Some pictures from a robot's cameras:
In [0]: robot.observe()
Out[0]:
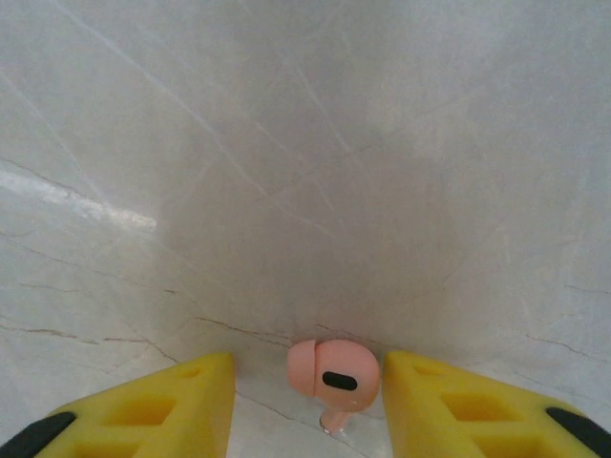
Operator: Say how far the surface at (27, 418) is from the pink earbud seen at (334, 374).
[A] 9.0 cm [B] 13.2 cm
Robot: A
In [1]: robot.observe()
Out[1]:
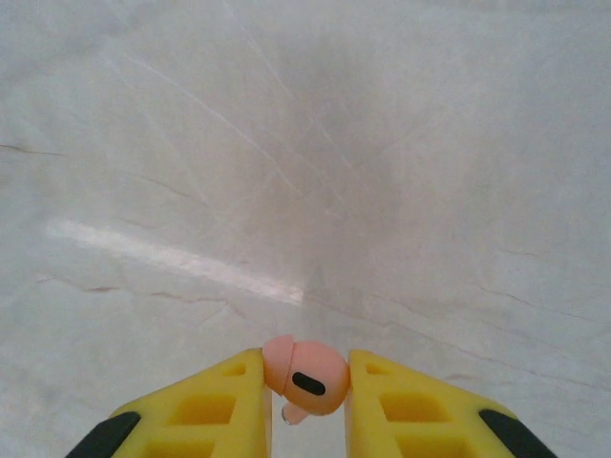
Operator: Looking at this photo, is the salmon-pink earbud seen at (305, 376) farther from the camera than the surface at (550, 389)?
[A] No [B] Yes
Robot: A
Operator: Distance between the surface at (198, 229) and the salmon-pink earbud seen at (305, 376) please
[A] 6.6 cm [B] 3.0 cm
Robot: A
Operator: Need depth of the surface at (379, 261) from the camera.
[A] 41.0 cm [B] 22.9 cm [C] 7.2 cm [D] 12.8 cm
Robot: D
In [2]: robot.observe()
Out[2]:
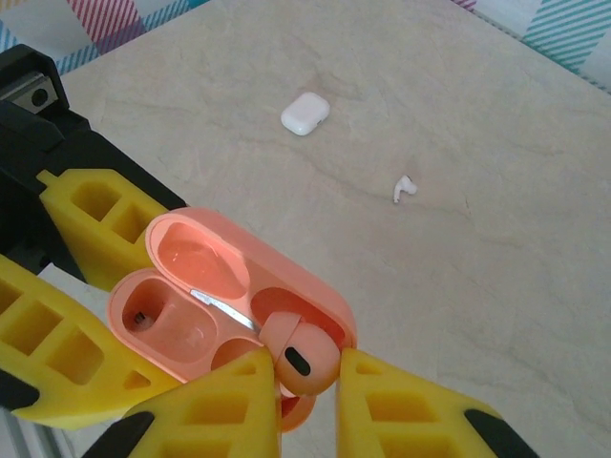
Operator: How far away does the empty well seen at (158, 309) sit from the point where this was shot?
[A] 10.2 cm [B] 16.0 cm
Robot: A
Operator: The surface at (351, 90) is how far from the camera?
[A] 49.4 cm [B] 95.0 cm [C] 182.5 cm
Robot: A
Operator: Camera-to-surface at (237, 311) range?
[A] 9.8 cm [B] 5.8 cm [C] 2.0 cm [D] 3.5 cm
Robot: A
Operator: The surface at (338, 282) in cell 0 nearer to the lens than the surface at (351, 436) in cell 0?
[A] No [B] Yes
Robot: B
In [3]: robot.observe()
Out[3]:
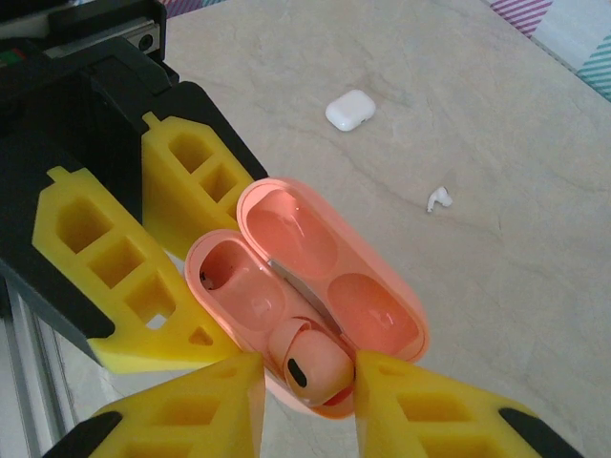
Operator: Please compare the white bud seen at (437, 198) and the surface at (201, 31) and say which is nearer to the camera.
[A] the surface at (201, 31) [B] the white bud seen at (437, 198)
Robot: B
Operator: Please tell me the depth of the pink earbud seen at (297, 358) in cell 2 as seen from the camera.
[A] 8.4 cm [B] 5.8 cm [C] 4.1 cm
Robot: A
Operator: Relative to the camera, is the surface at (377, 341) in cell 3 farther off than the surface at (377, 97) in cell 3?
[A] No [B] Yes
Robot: A
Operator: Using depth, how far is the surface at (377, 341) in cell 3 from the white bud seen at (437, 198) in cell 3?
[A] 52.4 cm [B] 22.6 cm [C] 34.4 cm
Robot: C
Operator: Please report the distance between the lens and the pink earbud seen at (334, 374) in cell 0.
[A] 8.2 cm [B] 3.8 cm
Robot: A
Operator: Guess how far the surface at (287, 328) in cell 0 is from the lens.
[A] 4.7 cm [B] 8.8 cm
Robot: B
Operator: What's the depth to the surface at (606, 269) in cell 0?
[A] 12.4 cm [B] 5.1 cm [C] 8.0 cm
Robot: C
